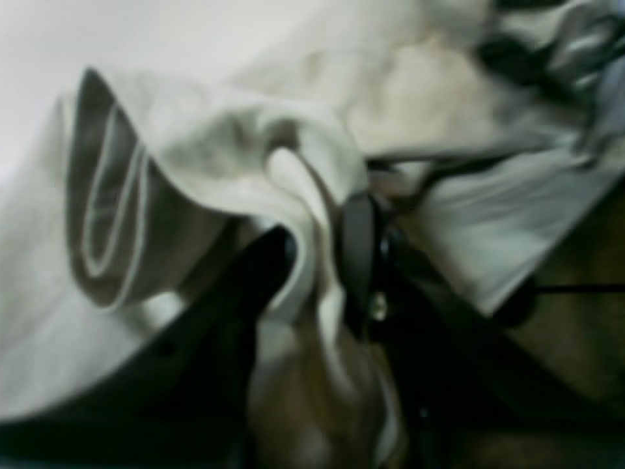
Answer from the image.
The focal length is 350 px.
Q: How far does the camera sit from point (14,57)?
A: 0.170 m
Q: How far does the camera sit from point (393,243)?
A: 0.092 m
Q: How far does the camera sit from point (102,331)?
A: 0.140 m
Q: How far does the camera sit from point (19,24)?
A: 0.173 m
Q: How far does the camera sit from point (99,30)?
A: 0.178 m
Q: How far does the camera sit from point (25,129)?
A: 0.164 m
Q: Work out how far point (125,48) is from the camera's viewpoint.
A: 0.178 m
